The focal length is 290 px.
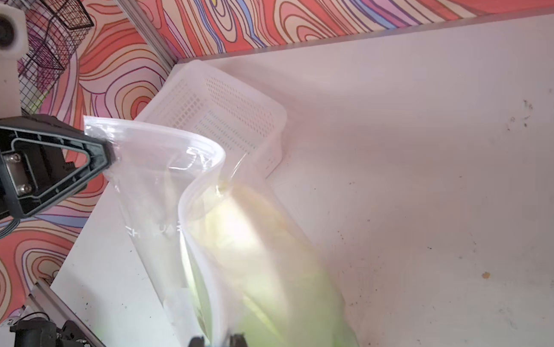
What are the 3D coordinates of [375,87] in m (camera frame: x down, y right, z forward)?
(-0.141, 0.165, 0.563)

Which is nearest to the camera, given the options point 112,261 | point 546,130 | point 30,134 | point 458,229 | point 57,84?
point 30,134

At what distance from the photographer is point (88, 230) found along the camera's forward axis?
0.665m

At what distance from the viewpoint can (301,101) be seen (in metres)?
0.613

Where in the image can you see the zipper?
(201, 179)

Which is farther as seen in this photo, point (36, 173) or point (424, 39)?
point (424, 39)

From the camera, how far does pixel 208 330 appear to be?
0.087 meters

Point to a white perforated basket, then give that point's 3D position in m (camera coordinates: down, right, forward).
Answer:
(224,109), at (-0.141, -0.130, 0.673)

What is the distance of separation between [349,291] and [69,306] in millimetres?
597

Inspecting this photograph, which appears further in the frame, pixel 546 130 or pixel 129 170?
pixel 546 130

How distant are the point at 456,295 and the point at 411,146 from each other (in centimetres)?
20.2

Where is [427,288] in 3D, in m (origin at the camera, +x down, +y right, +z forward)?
(0.130, 0.173, 0.382)

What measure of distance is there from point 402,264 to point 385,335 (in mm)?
85

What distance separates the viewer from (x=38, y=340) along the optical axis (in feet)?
1.274

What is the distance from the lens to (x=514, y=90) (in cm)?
47.4

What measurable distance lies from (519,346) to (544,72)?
1.104 feet

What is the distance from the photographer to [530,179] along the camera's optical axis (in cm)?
41.0

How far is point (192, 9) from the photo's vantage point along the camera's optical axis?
75.4 cm

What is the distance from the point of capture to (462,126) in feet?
1.548
